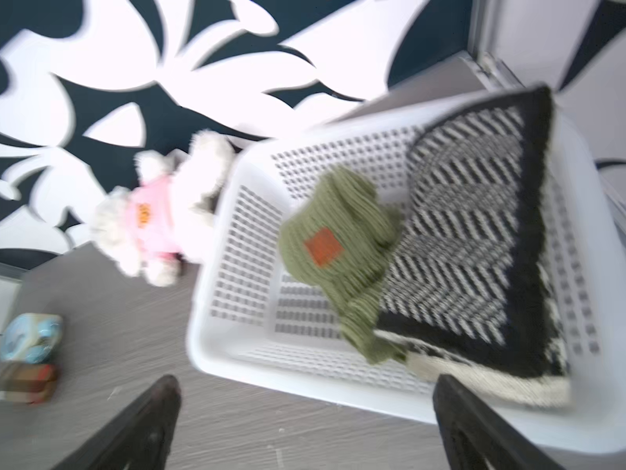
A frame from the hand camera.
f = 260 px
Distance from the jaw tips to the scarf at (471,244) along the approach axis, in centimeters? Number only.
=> 12.3
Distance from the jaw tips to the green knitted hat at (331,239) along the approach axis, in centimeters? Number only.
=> 19.9
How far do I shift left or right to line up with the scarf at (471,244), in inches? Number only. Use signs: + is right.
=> 4.8
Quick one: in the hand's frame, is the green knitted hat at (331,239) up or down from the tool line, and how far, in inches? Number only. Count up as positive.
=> -1.9
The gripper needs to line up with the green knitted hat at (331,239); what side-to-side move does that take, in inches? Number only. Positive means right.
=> 0.5
